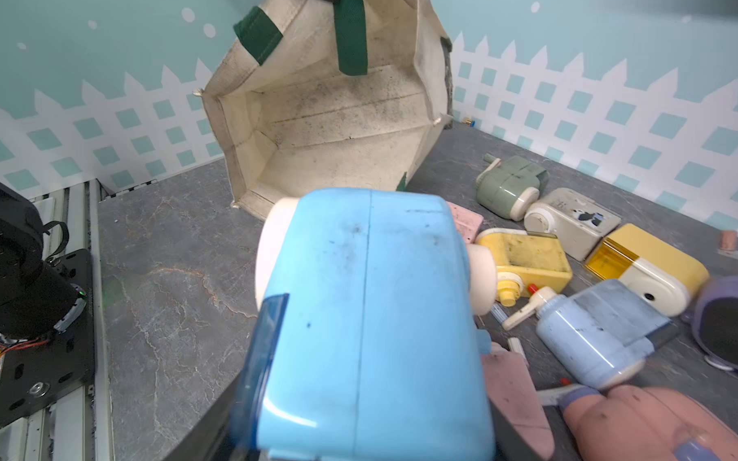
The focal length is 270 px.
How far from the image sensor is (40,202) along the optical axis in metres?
0.445

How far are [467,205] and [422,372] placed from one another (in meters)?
0.423

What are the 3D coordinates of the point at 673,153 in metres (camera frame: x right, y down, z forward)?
(0.477, -0.113, 0.453)

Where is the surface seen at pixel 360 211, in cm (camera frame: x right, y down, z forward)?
(-0.3, -0.6, 9.4)

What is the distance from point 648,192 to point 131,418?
30.17 inches

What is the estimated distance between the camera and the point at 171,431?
232mm

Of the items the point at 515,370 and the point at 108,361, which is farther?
the point at 108,361

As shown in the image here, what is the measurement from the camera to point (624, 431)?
0.645ft

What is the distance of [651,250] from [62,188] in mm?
895

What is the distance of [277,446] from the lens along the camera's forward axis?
0.181 ft

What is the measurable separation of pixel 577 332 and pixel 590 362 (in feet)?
0.075

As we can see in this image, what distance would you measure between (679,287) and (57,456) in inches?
23.17

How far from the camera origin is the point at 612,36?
45.0 centimetres

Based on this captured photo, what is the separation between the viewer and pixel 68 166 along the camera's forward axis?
46.2 centimetres

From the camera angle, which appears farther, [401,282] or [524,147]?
[524,147]

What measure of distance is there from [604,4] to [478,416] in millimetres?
633

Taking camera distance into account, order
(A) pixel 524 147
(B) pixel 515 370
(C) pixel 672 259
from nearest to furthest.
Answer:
1. (B) pixel 515 370
2. (C) pixel 672 259
3. (A) pixel 524 147

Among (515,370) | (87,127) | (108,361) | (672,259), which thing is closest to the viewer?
(515,370)

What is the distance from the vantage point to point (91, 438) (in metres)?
0.228

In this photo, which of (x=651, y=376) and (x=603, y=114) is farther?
(x=603, y=114)

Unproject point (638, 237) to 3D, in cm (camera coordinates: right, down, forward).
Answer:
(31.5, 0.7, 33.8)

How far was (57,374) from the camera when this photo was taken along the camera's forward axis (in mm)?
250

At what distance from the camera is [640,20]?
0.424 meters
